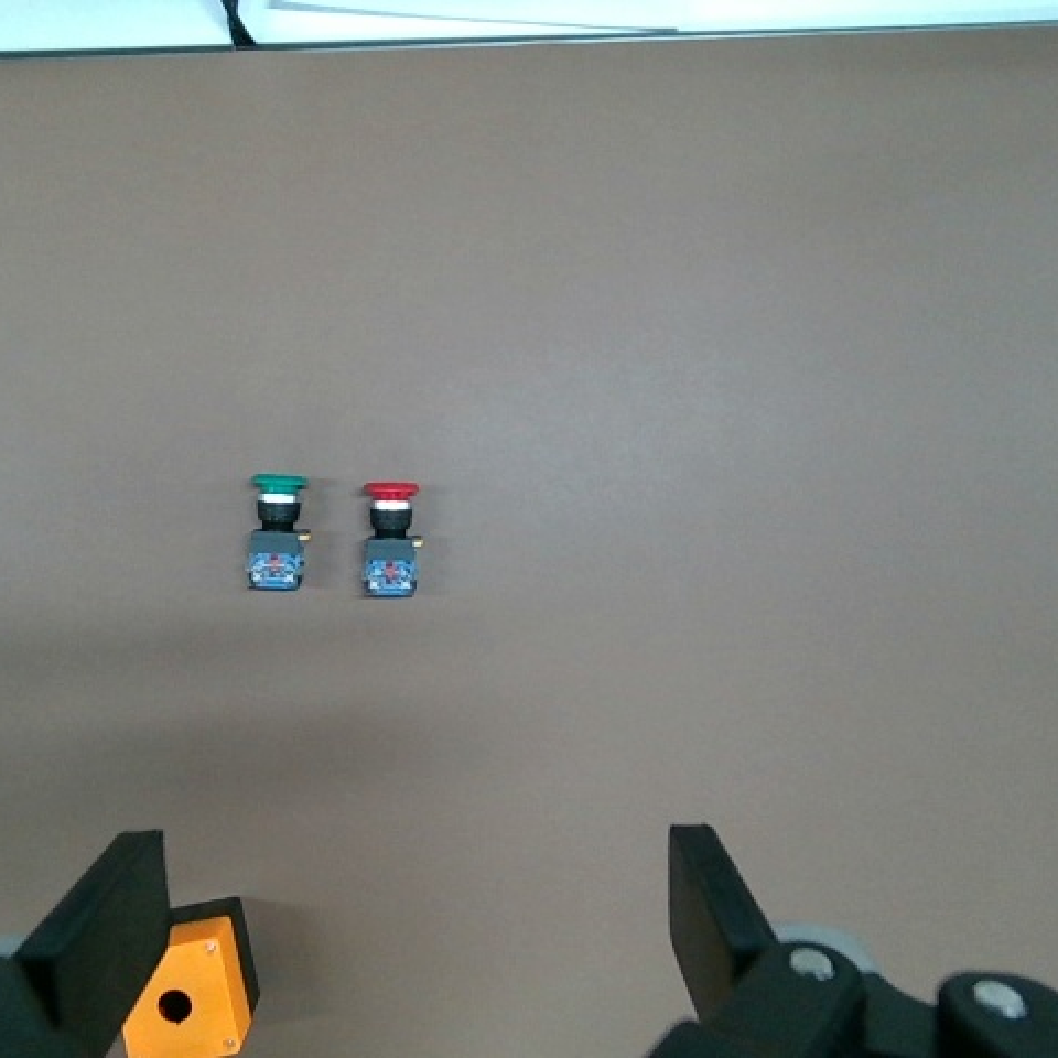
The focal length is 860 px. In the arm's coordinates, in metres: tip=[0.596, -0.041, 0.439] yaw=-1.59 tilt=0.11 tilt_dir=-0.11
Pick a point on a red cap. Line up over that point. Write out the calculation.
Red cap: at (384, 490)
Going straight down, the gripper lands at: (448, 613)
Offset right in the image: about -0.042 m
Offset up in the image: about 0.088 m
Image right, in the arm's axes = (cos(yaw), sin(yaw)) = (cos(-1.59), sin(-1.59)) = (-0.019, -1.000)
Image up, in the arm's axes = (-sin(yaw), cos(yaw)) = (1.000, -0.019)
Move = offset right * image right + offset up * image up = -0.042 * (-0.019, -1.000) + 0.088 * (1.000, -0.019) = (0.089, 0.040) m
Goal = tip + move = (0.596, -0.041) + (0.089, 0.040) = (0.685, -0.001) m
Distance to move = sqrt(0.089^2 + 0.040^2) = 0.098 m
Lined up to begin with (within 0.02 m)? 0.098 >= 0.02, so no
